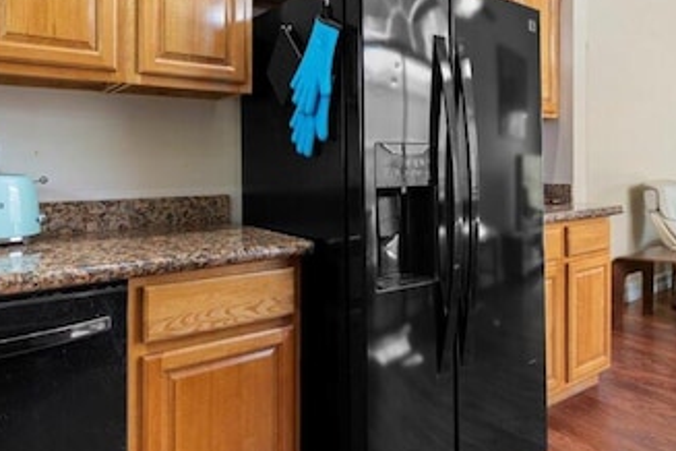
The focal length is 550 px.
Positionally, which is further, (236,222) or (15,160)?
(236,222)

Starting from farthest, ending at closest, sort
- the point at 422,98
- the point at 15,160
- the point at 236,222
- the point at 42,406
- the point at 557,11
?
1. the point at 557,11
2. the point at 236,222
3. the point at 15,160
4. the point at 422,98
5. the point at 42,406

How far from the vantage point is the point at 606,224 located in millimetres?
2725

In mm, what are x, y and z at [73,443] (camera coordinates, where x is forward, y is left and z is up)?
(1463, 608, -500)

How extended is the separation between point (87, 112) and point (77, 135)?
0.29ft

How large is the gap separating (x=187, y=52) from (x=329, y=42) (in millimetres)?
556

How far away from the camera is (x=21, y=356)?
137 centimetres

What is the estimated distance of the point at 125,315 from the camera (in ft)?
4.90

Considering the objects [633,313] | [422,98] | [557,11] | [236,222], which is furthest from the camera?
[633,313]

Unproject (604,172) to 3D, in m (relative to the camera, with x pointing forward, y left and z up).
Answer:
(4.15, -2.13, 0.42)

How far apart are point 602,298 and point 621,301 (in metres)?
1.45

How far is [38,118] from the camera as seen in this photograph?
2006 mm

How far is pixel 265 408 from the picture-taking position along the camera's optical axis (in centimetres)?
176

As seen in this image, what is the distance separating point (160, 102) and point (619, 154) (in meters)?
3.65

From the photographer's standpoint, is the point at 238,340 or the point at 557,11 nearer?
the point at 238,340

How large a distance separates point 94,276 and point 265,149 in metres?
0.80

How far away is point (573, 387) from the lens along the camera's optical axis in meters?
2.74

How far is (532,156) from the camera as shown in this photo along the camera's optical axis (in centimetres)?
202

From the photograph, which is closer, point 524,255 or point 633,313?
point 524,255

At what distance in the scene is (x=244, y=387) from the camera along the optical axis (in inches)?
67.5

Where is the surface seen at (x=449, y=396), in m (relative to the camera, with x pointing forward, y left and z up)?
(1.85, -0.38, -0.54)

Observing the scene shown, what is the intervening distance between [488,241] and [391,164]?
497mm

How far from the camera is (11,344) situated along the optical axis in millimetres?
1328
